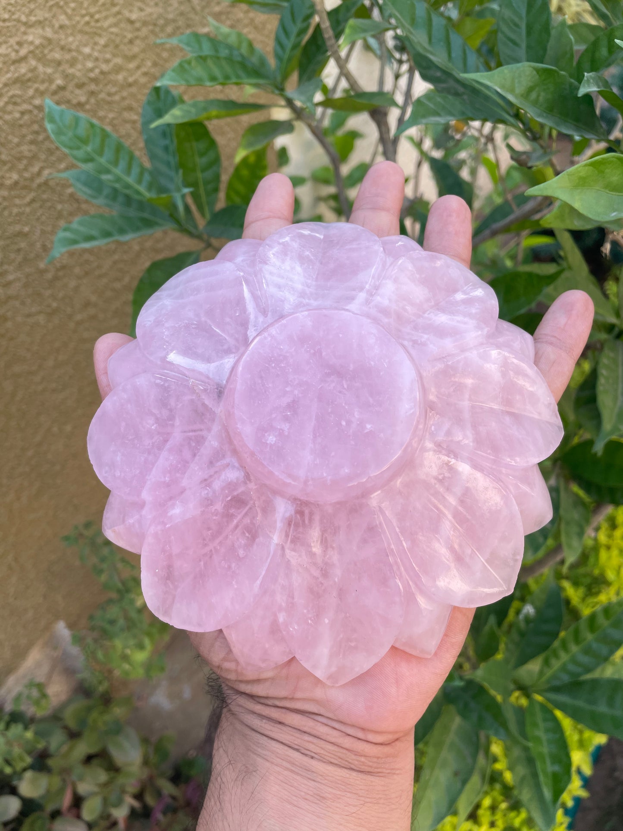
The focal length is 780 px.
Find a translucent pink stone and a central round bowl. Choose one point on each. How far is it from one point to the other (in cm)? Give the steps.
Translucent pink stone: pixel (325, 449), depth ≈ 24.8 cm
Central round bowl: pixel (324, 406), depth ≈ 25.1 cm
Difference in the image plane ≈ 1.4 cm
Depth difference = 25.1 - 24.8 = 0.3 cm
Distance = √(difference in the image plane² + depth difference²) = √(1.4² + 0.3²) = 1.4 cm
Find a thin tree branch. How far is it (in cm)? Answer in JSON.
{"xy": [329, 153], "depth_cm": 35.2}
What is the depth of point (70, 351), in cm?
40.1
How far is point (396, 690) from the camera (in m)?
0.264
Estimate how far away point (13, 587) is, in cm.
42.1
